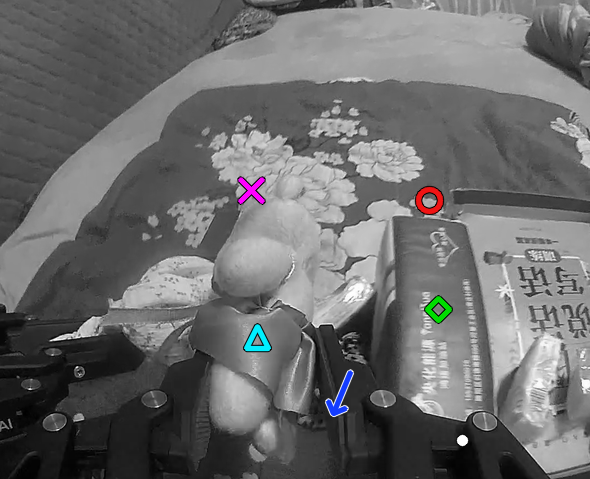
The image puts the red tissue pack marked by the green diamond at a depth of 20 cm.
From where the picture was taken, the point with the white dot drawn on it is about 6 cm away.
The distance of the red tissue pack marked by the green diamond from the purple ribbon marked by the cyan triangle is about 15 cm.
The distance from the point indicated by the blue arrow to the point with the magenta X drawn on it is 41 cm.
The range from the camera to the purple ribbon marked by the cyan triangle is 9 cm.
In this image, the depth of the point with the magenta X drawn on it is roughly 46 cm.
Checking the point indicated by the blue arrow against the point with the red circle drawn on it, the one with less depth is the point indicated by the blue arrow.
